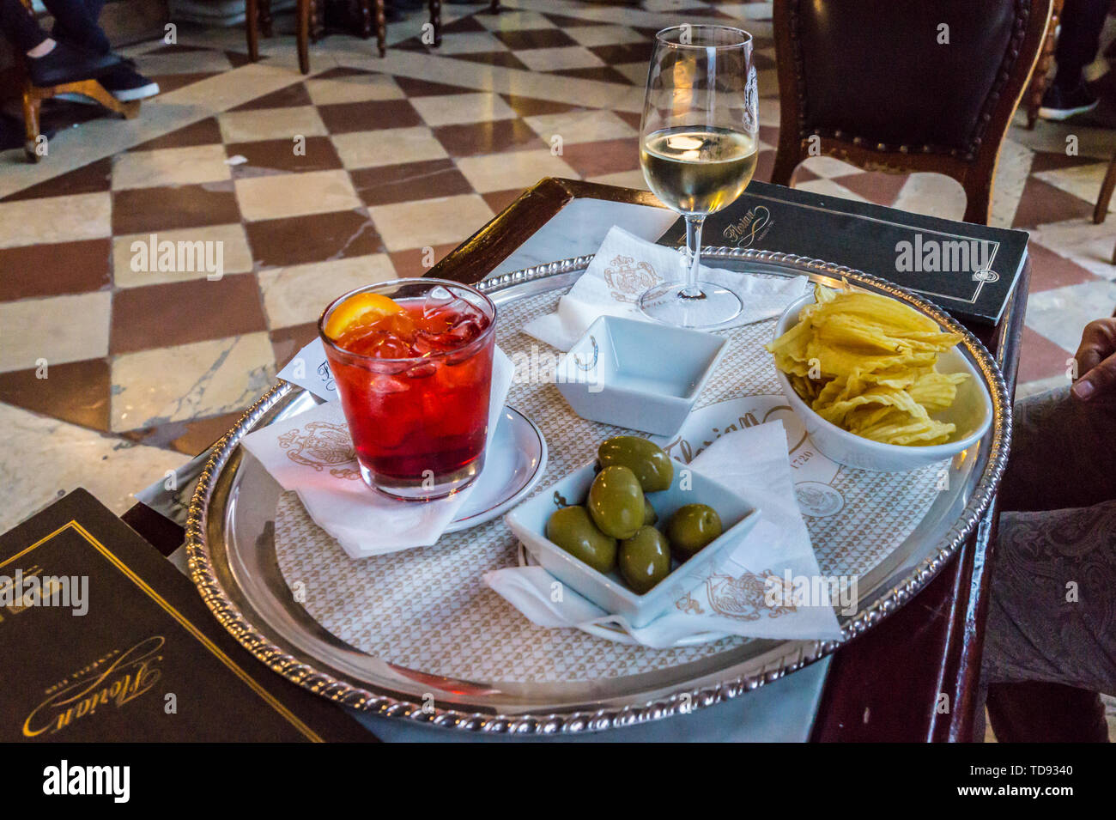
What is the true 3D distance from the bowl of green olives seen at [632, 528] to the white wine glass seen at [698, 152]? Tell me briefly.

About 342 millimeters apart.

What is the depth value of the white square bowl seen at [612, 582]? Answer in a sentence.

It's roughly 542 millimeters from the lens.

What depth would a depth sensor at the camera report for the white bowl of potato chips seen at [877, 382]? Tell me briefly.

Looks like 657 millimeters.

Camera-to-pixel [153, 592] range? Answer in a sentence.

It's about 590 millimeters away.

